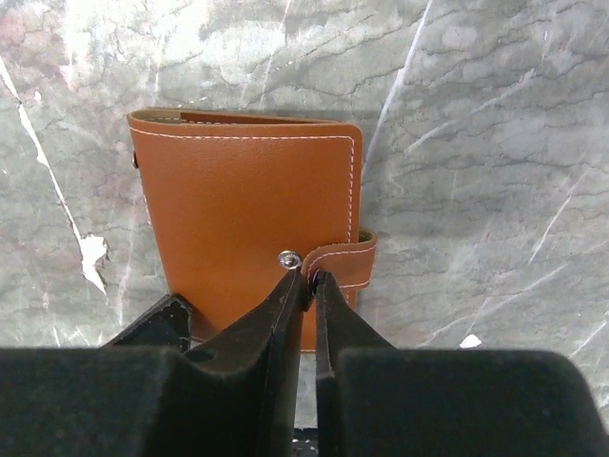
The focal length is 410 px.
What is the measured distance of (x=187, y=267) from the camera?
0.536ft

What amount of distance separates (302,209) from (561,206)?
0.097 metres

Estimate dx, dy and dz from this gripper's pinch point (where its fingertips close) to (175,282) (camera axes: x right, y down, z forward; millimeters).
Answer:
(-54, 4, 20)

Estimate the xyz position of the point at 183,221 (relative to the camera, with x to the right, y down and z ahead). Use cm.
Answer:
(-4.4, -0.3, 15.2)

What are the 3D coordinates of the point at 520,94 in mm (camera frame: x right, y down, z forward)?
(70, -43, 130)

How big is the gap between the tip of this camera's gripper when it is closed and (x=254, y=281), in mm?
25

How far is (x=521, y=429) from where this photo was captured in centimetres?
2.9

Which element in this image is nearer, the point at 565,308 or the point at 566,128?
the point at 566,128

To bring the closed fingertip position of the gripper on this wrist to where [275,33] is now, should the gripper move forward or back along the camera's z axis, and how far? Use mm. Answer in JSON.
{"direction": "back", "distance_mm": 20}

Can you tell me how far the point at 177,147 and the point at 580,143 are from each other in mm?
136

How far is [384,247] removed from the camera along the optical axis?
16.7 cm

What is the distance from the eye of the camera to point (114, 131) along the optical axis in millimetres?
154

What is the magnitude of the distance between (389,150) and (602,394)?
6.81 inches

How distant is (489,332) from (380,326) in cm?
5.0

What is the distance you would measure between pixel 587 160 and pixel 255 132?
0.115 meters

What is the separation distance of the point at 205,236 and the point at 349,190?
0.056 m

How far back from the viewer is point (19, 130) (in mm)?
158

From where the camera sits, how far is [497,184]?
0.483ft

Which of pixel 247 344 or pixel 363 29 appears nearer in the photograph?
pixel 247 344

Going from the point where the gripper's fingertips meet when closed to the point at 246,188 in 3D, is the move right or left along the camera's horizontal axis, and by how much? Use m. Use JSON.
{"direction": "left", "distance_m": 0.021}

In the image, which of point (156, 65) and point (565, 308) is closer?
point (156, 65)

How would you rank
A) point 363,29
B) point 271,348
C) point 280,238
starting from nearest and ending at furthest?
1. point 271,348
2. point 363,29
3. point 280,238

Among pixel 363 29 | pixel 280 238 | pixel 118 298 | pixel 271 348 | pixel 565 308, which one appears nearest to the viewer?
pixel 271 348

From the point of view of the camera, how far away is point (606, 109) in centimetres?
12.9

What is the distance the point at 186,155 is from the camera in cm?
13.7

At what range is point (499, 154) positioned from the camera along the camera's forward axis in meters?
0.141

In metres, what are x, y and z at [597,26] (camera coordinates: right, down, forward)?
(0.087, -0.060, 0.117)
